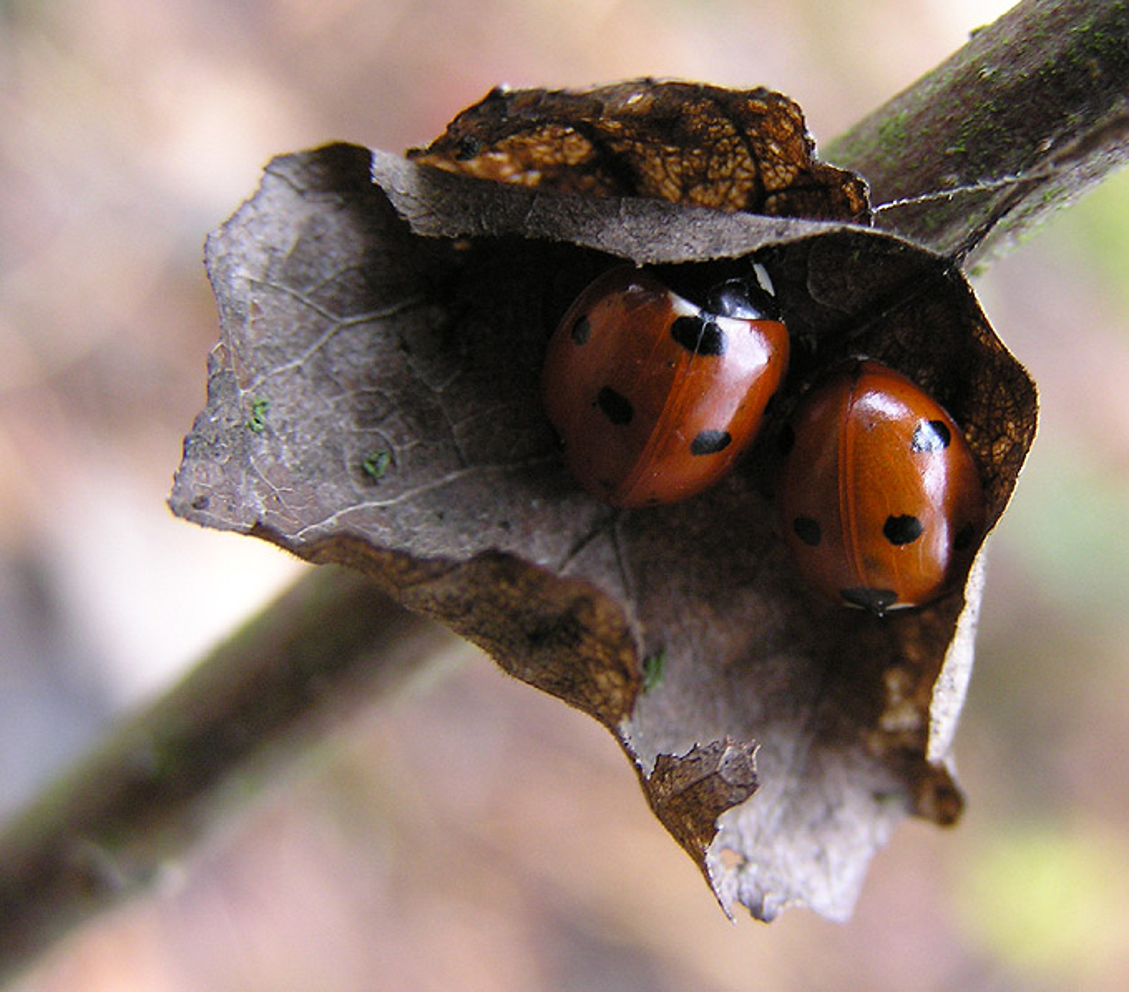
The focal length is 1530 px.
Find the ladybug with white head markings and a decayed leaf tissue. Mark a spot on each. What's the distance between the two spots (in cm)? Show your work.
Ladybug with white head markings: at (661, 383), depth ≈ 4.5 cm
Decayed leaf tissue: at (497, 505), depth ≈ 3.9 cm
Offset in the image plane ≈ 0.6 cm
Depth offset = 4.5 - 3.9 = 0.6 cm
Total distance = √(offset in the image plane² + depth offset²) = √(0.6² + 0.6²) = 0.8 cm
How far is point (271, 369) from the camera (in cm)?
3.8
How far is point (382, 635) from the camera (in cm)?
4.0
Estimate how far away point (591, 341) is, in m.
0.043
